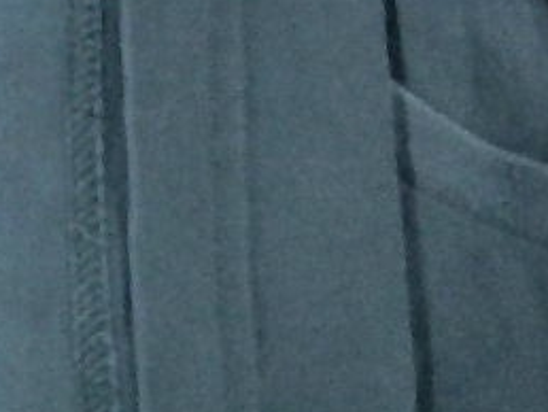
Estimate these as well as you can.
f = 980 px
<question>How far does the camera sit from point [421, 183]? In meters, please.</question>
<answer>About 0.210m</answer>
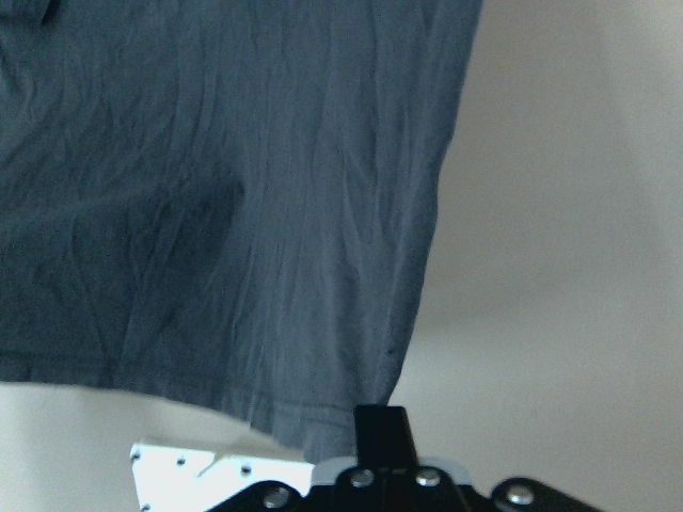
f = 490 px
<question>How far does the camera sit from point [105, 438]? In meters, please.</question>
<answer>About 0.504m</answer>
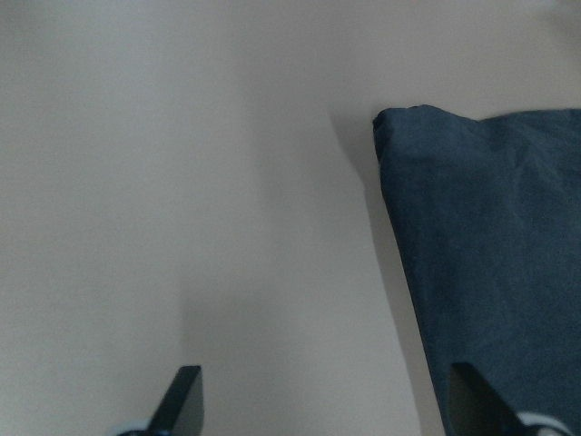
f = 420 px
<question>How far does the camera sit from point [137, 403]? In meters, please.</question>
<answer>About 0.222m</answer>
